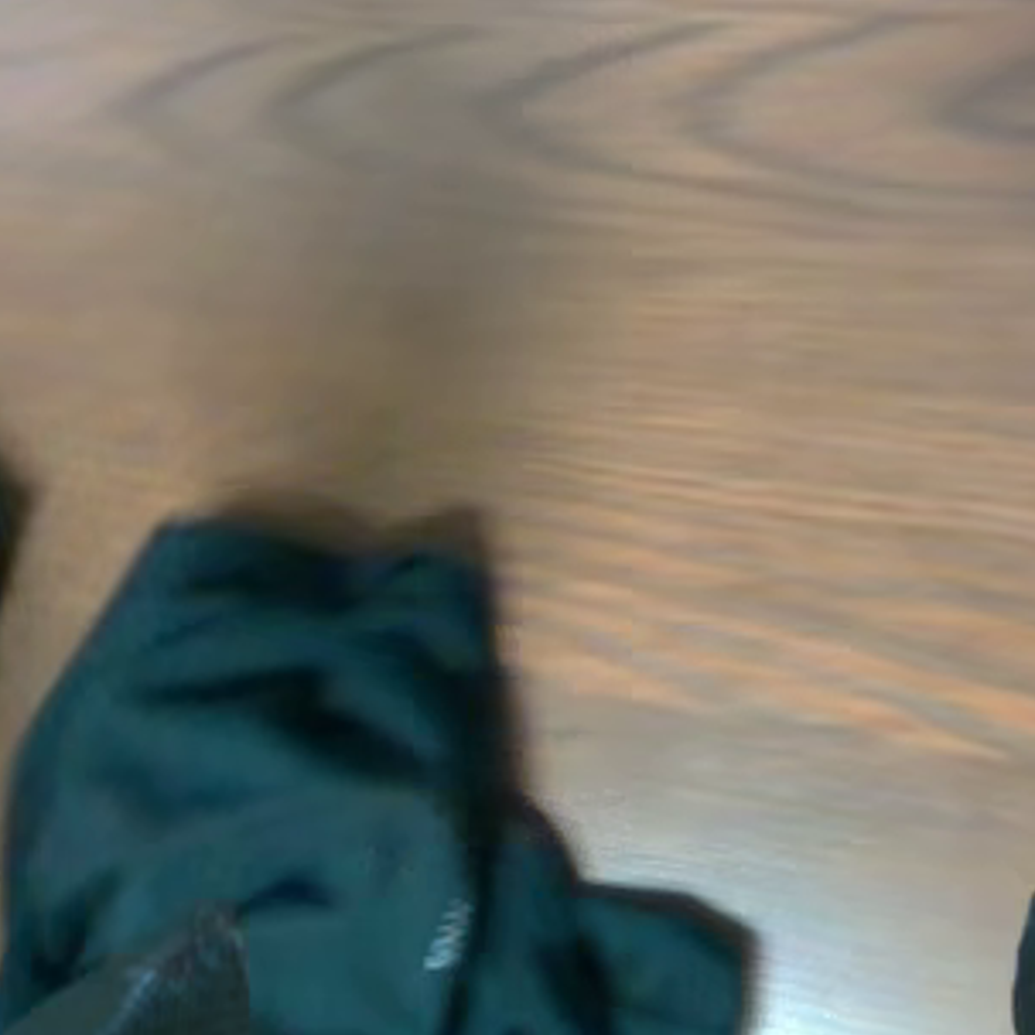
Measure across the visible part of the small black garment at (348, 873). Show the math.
Actual size ≈ 28.3 cm
Edges: (12, 823), (732, 930)
Size in the image = √((732 - 12)² + (930 - 823)²) = 728 px
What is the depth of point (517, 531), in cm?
45.1
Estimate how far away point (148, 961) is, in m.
0.080
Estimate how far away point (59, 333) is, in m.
0.544
